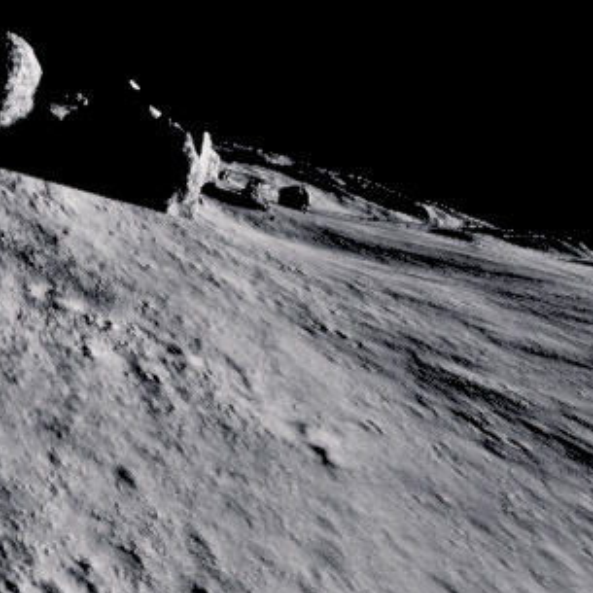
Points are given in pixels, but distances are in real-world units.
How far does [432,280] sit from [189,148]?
99.6 ft

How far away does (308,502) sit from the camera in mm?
13871

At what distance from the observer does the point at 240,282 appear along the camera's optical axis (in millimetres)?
31091

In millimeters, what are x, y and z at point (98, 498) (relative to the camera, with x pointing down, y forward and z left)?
(3682, 10821, 3613)

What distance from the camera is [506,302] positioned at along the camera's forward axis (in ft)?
181

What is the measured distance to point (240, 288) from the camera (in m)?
30.0

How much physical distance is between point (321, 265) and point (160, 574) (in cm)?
3692

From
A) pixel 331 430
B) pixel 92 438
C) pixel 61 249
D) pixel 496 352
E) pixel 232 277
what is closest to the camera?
pixel 92 438

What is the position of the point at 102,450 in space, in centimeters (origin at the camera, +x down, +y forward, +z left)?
(320, 1239, 405)

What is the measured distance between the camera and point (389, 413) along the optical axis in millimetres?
21339

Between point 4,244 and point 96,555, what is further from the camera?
point 4,244

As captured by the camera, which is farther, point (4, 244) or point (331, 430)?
point (4, 244)

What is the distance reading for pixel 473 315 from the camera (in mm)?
43512

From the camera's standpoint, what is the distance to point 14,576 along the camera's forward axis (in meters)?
8.27

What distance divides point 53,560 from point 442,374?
21.3 m

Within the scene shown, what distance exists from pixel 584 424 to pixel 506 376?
4325mm

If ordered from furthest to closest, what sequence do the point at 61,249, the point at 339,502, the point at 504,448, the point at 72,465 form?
the point at 61,249 → the point at 504,448 → the point at 339,502 → the point at 72,465

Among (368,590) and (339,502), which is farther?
(339,502)

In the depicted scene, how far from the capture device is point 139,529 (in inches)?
415

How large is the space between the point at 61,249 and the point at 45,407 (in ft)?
42.8

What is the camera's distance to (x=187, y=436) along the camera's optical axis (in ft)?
47.7

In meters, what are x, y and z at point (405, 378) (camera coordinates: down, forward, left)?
(3.19, 25.65, -3.98)

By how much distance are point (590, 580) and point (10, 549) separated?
12.6 meters
